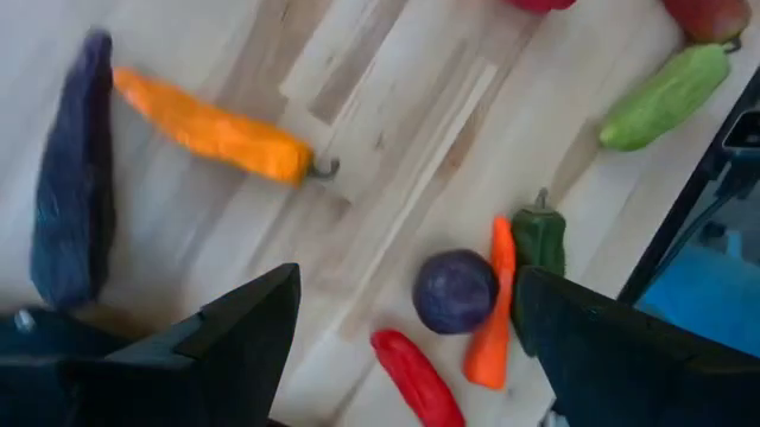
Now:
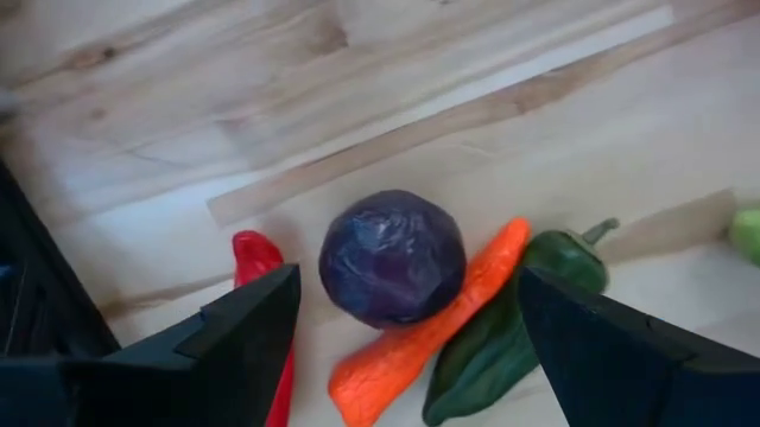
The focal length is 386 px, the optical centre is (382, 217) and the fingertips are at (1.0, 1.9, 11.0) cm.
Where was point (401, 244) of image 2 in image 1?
[459, 285]
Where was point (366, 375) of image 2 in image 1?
[483, 357]
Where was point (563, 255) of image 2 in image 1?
[533, 223]
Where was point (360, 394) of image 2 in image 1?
[488, 369]
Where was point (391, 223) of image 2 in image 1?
[447, 278]
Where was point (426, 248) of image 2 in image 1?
[474, 279]
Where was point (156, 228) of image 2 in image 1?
[318, 367]
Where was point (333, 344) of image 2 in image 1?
[452, 355]
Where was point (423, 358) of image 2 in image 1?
[504, 326]
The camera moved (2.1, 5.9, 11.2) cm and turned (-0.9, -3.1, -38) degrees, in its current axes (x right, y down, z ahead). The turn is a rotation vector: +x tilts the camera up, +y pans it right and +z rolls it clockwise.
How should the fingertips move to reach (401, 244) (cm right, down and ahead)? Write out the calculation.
In image 1: (459, 285)
Lens distortion: small
Corrected for the turn = (459, 285) rotated by (0.9, 3.1, 38) degrees = (422, 320)
Disparity in y = 320 - 244 = 76 px
Pixels from centre = 320 - 217 = 103 px
Depth = (focal length × move down - pixels from centre × move ahead) / disparity = (386 × 5.9 - 103 × 11.2) / 76 = (2277.4 - 1153.6) / 76 = 1123.8 / 76 = 14.8 cm
Right of the camera = (x - centre x) × depth / focal length = (401 - 382) × 14.8 / 386 = 0.7 cm
Down from the camera = (y - centre y) × depth / focal length = (244 - 217) × 14.8 / 386 = 1.0 cm
From the fingertips = (right, down, depth) - fingertips = (0.7, 1.0, 14.8) - (1.0, 1.9, 11.0) = (-0.3, -0.9, 3.8) cm
Between the fingers? no
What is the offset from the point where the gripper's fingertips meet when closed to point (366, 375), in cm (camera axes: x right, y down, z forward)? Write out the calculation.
In image 1: (483, 357)
Lens distortion: small
Corrected for the turn = (483, 357) rotated by (0.9, 3.1, 38) degrees = (397, 391)
Disparity in x = 397 - 366 = 31 px
Pixels from centre = 397 - 382 = 15 px
Depth = (focal length × move right - pixels from centre × move ahead) / disparity = (386 × 2.1 - 15 × 11.2) / 31 = (810.6 - 168) / 31 = 642.6 / 31 = 20.7 cm
Right of the camera = (x - centre x) × depth / focal length = (366 - 382) × 20.7 / 386 = -0.9 cm
Down from the camera = (y - centre y) × depth / focal length = (375 - 217) × 20.7 / 386 = 8.5 cm
From the fingertips = (right, down, depth) - fingertips = (-0.9, 8.5, 20.7) - (1.0, 1.9, 11.0) = (-1.9, 6.6, 9.7) cm
Between the fingers? no
